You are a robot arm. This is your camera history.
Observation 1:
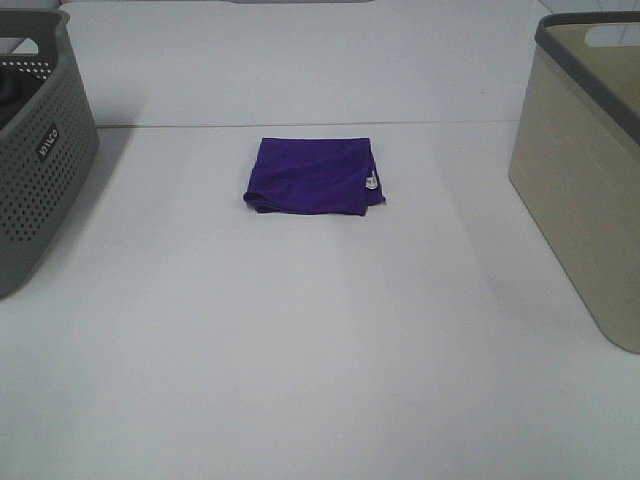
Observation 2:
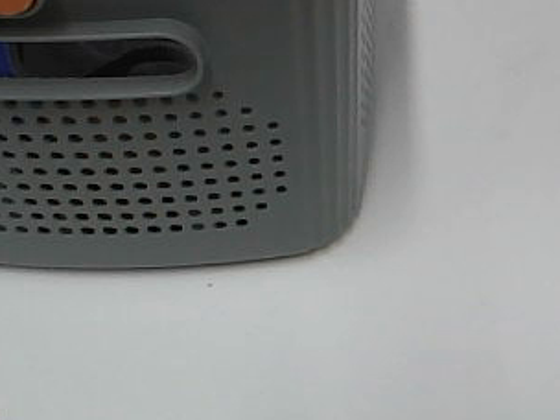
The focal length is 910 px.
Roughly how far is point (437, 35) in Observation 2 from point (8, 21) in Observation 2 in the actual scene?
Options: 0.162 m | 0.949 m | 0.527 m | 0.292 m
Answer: 0.292 m
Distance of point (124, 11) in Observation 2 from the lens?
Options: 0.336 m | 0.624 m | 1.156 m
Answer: 0.336 m
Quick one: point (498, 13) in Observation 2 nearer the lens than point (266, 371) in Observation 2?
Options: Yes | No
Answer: No
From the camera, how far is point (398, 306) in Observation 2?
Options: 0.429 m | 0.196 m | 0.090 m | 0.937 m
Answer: 0.429 m
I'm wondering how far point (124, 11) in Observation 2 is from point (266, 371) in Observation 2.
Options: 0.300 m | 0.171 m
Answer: 0.171 m
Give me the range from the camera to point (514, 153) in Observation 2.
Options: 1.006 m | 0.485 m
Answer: 0.485 m
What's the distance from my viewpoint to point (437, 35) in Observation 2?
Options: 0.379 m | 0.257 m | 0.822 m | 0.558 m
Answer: 0.558 m
